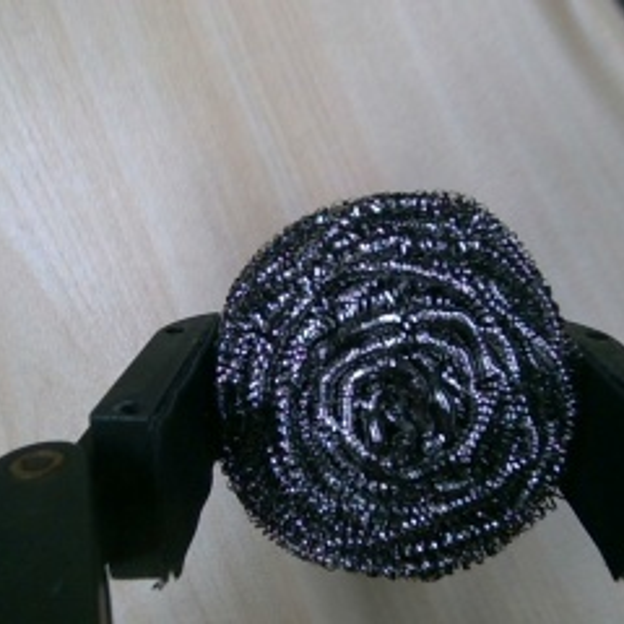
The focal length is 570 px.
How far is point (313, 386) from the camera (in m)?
0.069
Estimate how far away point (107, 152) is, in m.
0.139
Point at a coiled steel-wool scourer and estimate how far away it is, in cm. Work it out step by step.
Pixel: (396, 401)
Edges: (396, 196), (396, 575)
Apparent span = 575 − 196 = 379 px
Physical span ≈ 4.8 cm
Depth = focal length × physical span / apparent span = 570 × 4.8 / 379 = 7.2 cm
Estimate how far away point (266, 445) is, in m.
0.070
